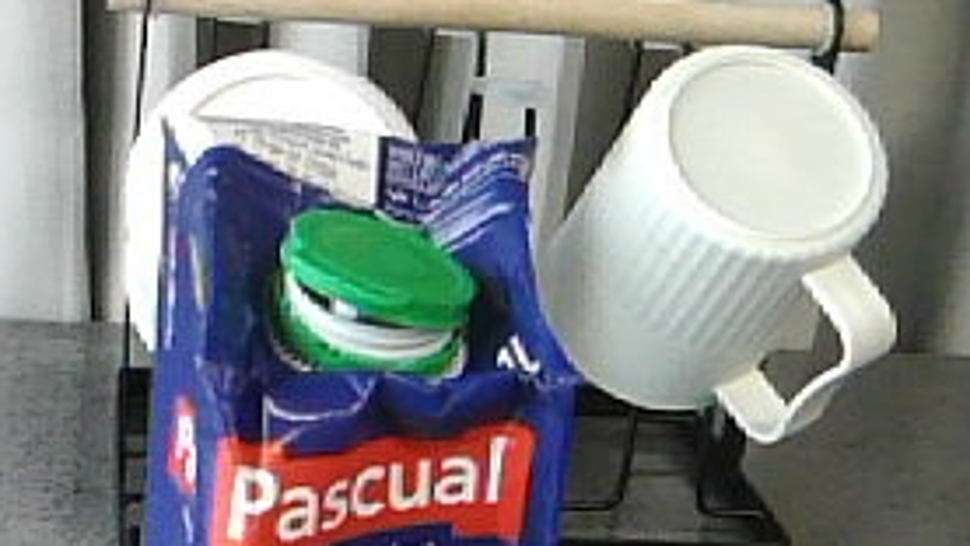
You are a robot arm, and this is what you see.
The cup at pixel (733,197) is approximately 9.9 cm in width.
